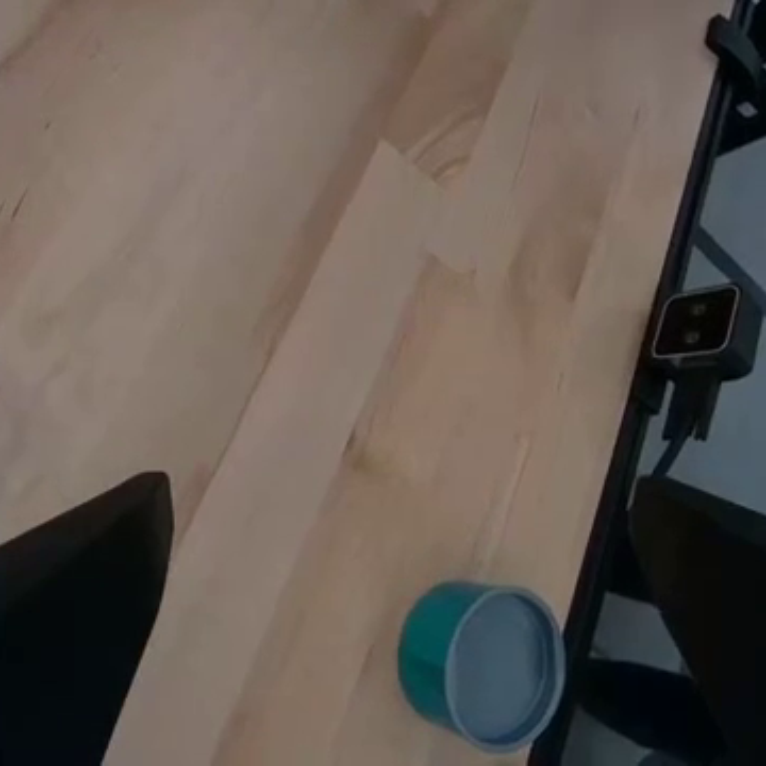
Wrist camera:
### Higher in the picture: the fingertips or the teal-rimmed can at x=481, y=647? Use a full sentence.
In the picture, the fingertips appear higher than the teal-rimmed can at x=481, y=647.

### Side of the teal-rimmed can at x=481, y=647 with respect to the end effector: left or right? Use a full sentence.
Measured against the claw, the teal-rimmed can at x=481, y=647 lies right.

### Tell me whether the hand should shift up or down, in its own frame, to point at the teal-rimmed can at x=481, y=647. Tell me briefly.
It's down.

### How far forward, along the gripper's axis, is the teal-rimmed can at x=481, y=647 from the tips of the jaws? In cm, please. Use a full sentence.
Measured along the approach axis, the fingertips are short of the teal-rimmed can at x=481, y=647 by 13.4 cm.

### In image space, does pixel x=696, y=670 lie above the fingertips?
No.

